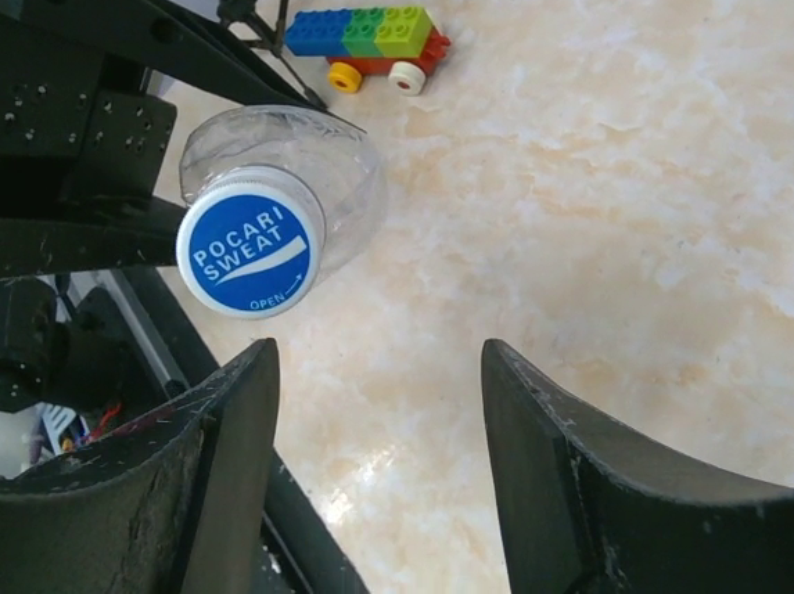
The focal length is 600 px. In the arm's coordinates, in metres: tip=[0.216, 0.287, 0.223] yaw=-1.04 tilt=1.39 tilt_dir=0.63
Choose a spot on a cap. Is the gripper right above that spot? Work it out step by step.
Cap: pixel (251, 227)
Going straight down, the gripper lands at: (570, 473)
Gap right in the picture ≈ -0.005 m
Gap up in the picture ≈ 0.011 m
Picture right, in the arm's axes = (cos(yaw), sin(yaw)) = (cos(-1.04), sin(-1.04)) = (0.506, -0.862)
Picture up, in the arm's axes = (-sin(yaw), cos(yaw)) = (0.862, 0.506)
Move = gap right · picture right + gap up · picture up = -0.005 · (0.506, -0.862) + 0.011 · (0.862, 0.506) = (0.007, 0.010) m
Target = tip + move = (0.216, 0.287) + (0.007, 0.010) = (0.223, 0.297) m
Length of the move = √(0.007² + 0.010²) = 0.012 m
Lined up (within 0.02 m)? 0.012 < 0.02, so yes
